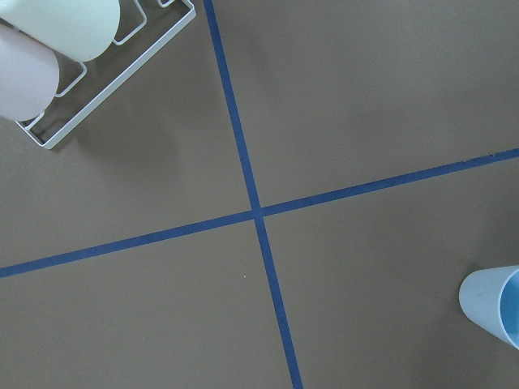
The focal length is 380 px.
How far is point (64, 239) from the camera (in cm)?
40.0
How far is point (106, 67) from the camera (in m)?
0.42
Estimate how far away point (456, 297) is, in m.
0.40
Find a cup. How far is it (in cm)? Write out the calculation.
Pixel: (29, 69)
Opposite edges: (29, 37), (29, 118)
Apparent size = 118 - 37 = 81 px
Physical size ≈ 6.7 cm
Depth = focal length · physical size / apparent size = 380 · 6.7 / 81 = 31.4 cm
